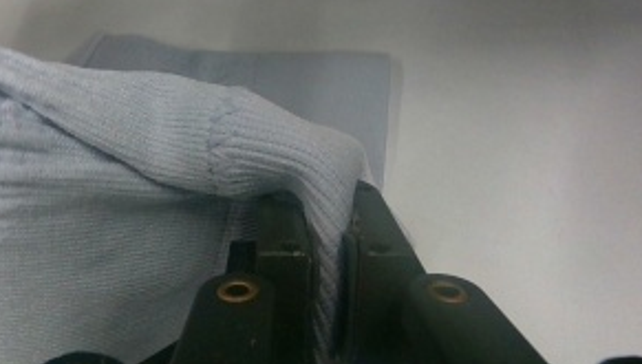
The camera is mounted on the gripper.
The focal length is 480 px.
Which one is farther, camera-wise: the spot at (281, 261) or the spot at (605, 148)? The spot at (605, 148).
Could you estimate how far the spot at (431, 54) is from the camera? Approximately 21.7 centimetres.
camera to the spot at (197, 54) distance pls Approximately 21.1 centimetres.
